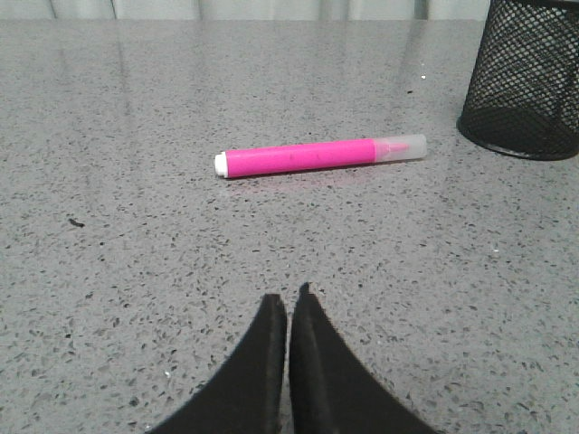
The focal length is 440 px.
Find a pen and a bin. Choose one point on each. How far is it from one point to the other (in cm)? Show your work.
Pen: at (317, 155), depth: about 26.5 cm
Bin: at (527, 77), depth: about 26.2 cm
Gap in the image plane: about 13.0 cm
Depth gap = 26.5 - 26.2 = 0.3 cm
Total distance = sqrt(gap in the image plane^2 + depth gap^2) = sqrt(13.0^2 + 0.3^2) = 13.0 cm
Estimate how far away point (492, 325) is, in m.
0.178
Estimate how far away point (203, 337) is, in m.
0.169
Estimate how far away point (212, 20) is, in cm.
57.2
